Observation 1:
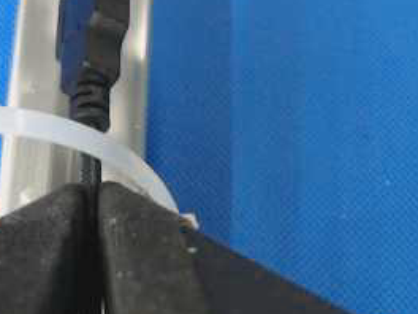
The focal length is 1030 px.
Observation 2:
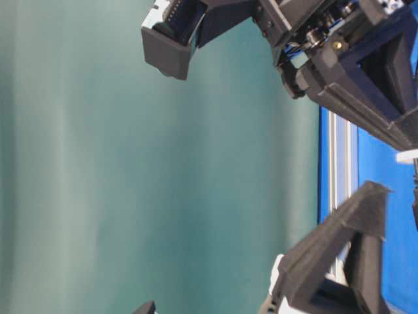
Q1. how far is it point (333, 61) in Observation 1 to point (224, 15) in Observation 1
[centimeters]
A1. 3.0

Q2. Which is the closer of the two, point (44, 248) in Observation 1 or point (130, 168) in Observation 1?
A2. point (44, 248) in Observation 1

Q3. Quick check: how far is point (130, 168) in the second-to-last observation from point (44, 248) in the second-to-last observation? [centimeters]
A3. 6.3

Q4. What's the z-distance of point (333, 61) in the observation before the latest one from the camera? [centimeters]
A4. 26.7

